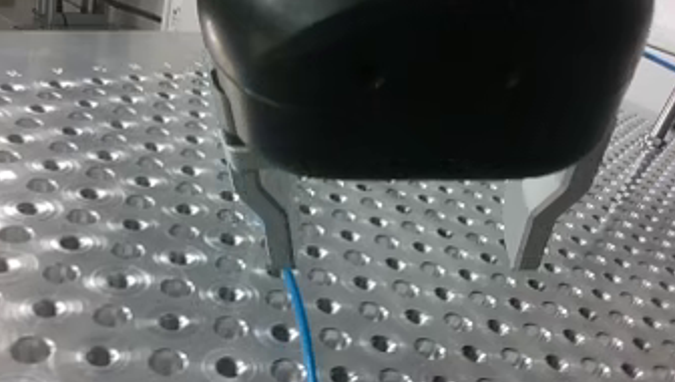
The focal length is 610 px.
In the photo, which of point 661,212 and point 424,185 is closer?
point 424,185

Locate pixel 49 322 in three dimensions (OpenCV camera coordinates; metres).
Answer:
(-0.066, 0.030, 0.141)

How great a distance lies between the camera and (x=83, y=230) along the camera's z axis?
17.7 centimetres

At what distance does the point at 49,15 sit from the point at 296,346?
1.967 m

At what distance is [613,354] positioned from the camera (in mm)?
194

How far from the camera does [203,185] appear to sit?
0.721 ft

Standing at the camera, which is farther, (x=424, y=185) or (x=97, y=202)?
(x=424, y=185)

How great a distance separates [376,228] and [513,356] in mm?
70

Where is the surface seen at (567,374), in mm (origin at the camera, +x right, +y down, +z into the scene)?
(69, 55, 178)

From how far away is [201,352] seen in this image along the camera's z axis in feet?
0.478

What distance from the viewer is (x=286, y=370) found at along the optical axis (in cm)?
14.9

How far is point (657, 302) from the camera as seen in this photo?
0.239 metres

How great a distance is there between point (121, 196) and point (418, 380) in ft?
0.362

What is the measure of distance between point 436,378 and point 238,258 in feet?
0.226

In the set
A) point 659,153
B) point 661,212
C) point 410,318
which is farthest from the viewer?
point 659,153

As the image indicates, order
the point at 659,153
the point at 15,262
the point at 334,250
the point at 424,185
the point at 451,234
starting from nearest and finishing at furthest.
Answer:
the point at 15,262 → the point at 334,250 → the point at 451,234 → the point at 424,185 → the point at 659,153

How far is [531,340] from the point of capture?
0.618 ft

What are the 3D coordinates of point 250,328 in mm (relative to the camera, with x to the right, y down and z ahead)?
(-23, 36, 158)

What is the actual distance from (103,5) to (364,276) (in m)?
2.022

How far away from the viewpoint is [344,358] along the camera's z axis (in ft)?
0.516

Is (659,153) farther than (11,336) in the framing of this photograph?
Yes

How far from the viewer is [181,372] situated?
13.9cm

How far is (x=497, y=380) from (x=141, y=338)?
95 millimetres
